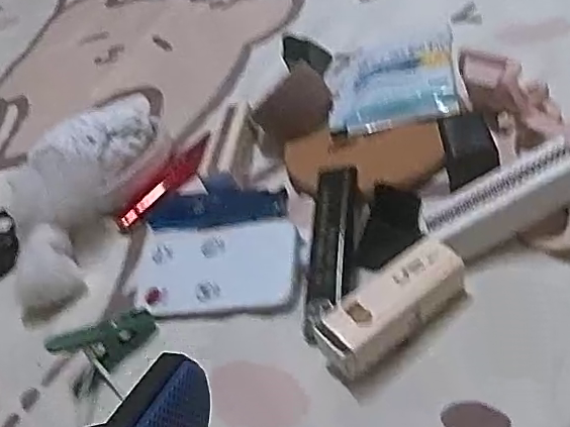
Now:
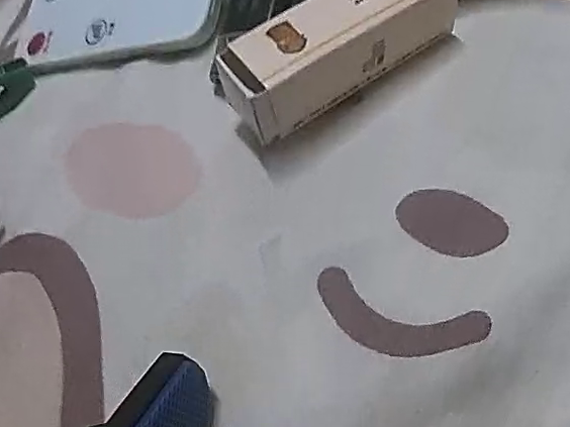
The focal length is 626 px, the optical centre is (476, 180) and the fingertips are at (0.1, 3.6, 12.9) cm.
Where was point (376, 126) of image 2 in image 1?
[421, 362]
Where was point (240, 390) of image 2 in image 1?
out of view
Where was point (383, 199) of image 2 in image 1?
[432, 409]
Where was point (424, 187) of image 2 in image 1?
[457, 400]
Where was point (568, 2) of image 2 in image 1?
[541, 256]
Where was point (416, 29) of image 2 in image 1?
[441, 294]
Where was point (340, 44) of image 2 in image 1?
[394, 316]
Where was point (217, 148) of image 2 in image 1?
[316, 381]
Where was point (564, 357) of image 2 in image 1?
out of view
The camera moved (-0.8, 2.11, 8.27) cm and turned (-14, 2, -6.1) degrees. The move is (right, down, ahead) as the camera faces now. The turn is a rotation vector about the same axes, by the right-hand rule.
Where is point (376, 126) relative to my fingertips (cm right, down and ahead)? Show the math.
Same point in image 1: (421, 362)
Lens distortion: too large to triangulate
Depth ≈ 14.6 cm
Right of the camera = (x - centre x) × depth / focal length = (376 - 476) × 14.6 / 626 = -2.3 cm
Down from the camera = (y - centre y) × depth / focal length = (126 - 180) × 14.6 / 626 = -1.3 cm
From the fingertips = (right, down, depth) - fingertips = (-2.3, -1.3, 14.6) - (0.1, 3.6, 12.9) = (-2.4, -4.9, 1.7) cm
Between the fingers? no
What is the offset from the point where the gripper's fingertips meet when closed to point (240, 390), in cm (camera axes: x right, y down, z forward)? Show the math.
Same point in image 1: out of view, so can't triangulate
Depth ≈ 11.1 cm
Right of the camera ≈ -4.6 cm
Down from the camera ≈ 4.1 cm
From the fingertips = (right, down, depth) - fingertips = (-4.6, 4.1, 11.1) - (0.1, 3.6, 12.9) = (-4.7, 0.5, -1.8) cm
Between the fingers? maybe
